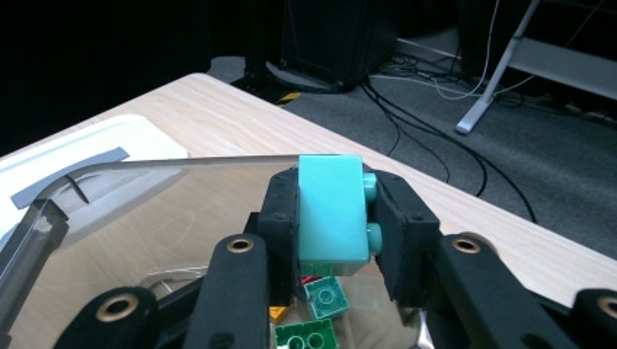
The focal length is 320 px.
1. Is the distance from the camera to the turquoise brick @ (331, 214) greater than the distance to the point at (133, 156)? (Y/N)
N
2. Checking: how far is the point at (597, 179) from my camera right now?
144.2 cm
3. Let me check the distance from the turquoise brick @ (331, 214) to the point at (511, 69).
215.0 cm
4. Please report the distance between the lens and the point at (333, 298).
26.6 cm
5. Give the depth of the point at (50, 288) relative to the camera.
24.3 cm
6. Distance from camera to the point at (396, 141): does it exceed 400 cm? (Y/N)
N
